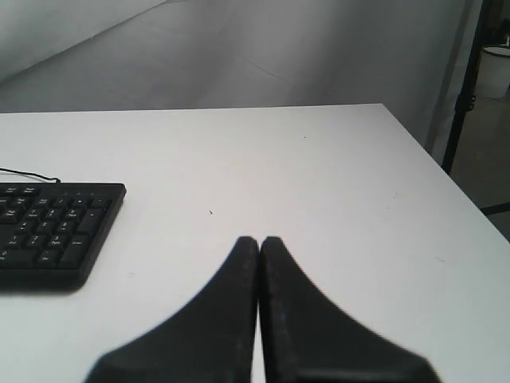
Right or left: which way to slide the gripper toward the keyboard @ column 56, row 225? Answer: left
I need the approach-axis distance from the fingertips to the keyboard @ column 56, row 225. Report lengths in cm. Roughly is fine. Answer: 25
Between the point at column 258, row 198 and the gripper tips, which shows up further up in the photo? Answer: the point at column 258, row 198
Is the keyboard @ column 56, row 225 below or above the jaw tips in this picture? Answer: above
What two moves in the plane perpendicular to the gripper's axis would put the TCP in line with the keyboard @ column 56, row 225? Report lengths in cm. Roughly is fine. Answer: left by 19; down by 11
